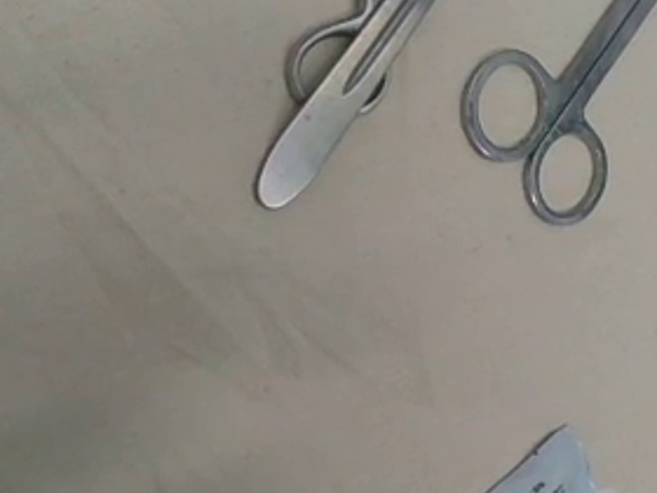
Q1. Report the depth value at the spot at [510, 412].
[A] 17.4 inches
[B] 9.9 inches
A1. B

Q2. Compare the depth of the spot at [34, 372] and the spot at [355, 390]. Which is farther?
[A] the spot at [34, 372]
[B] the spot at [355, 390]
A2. B

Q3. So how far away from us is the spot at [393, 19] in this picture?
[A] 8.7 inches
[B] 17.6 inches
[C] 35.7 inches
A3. A

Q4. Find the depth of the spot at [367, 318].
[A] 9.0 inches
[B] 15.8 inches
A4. A

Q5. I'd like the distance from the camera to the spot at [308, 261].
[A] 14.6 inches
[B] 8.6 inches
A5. B

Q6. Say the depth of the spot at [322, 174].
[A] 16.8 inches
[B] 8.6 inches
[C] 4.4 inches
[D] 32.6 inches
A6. B

